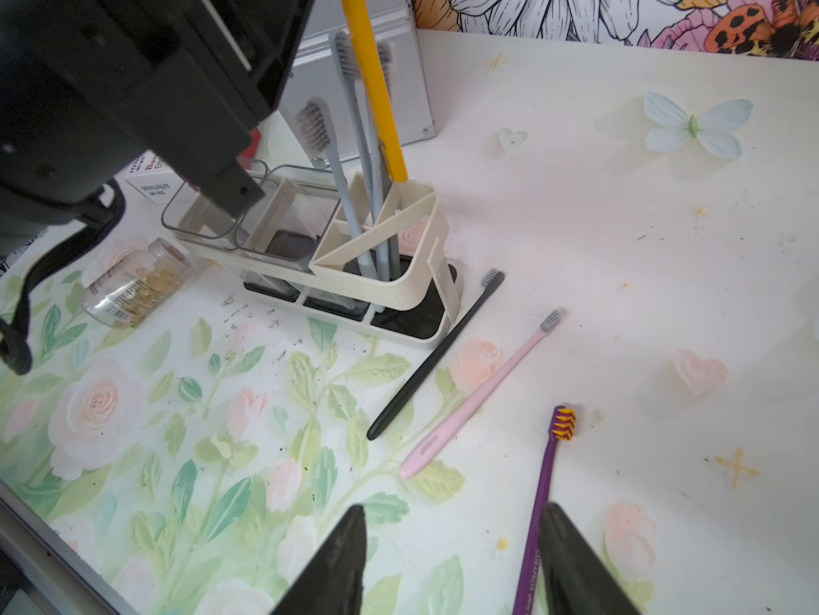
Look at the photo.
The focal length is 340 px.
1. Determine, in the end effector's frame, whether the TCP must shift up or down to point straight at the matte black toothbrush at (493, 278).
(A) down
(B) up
(A) down
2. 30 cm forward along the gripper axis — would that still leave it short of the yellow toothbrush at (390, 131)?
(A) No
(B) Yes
(A) No
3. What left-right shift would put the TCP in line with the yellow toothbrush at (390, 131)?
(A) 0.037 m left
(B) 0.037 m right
(A) 0.037 m left
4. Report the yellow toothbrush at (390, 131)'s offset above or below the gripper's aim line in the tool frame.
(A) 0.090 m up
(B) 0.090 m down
(A) 0.090 m up
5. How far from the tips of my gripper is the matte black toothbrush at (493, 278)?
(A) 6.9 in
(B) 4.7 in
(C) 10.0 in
(C) 10.0 in
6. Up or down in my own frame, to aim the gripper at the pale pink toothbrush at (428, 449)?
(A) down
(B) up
(A) down
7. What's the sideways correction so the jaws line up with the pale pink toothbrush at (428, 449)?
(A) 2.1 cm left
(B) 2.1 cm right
(A) 2.1 cm left
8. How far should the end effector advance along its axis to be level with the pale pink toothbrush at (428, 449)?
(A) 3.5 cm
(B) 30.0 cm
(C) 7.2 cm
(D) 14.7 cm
(D) 14.7 cm
